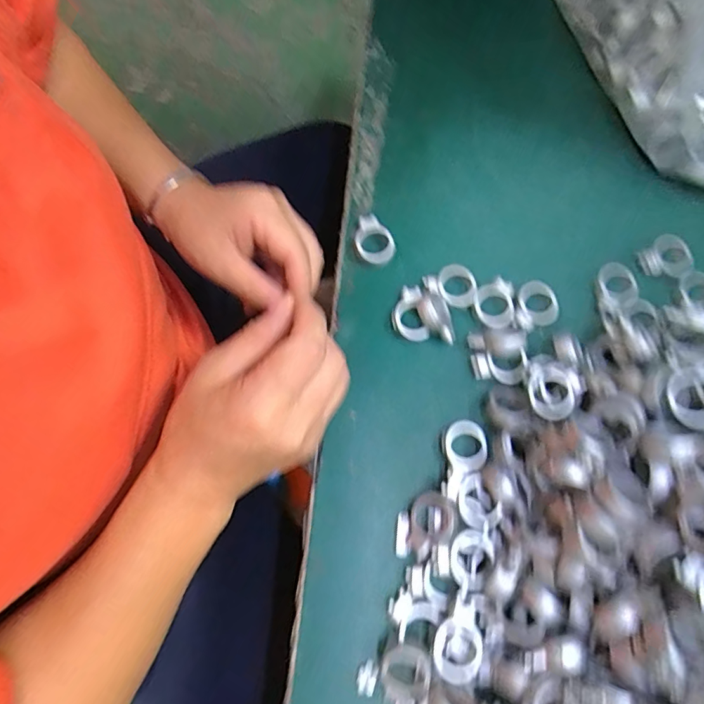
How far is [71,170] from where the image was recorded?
0.233 m

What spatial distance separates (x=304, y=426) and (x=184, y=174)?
20.7cm

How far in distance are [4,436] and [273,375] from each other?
4.37 inches

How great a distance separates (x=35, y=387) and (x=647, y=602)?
11.50 inches

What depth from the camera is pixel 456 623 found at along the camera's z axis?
0.247 metres

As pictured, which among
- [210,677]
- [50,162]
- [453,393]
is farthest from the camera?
[210,677]

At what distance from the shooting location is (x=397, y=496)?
281 millimetres

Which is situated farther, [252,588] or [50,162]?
[252,588]

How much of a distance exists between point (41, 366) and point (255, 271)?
13.3cm

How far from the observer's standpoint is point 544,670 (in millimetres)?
224

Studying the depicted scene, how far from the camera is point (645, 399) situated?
0.249m

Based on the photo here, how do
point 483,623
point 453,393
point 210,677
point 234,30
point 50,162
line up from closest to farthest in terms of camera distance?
point 50,162
point 483,623
point 453,393
point 210,677
point 234,30

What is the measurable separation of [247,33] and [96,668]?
1813mm

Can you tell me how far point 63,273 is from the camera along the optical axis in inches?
9.10

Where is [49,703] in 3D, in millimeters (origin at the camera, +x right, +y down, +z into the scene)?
(-138, 160, 214)

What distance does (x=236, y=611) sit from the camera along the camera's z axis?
1.270 ft

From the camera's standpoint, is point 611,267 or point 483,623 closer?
point 483,623

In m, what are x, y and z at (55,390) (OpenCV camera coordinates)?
(-0.137, 0.018, 0.218)

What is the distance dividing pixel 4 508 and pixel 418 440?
208 millimetres

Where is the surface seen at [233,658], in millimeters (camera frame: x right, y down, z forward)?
(-95, 245, 376)

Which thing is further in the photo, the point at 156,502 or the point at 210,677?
the point at 210,677

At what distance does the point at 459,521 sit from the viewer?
0.261 meters

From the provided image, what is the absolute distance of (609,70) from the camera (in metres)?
0.372
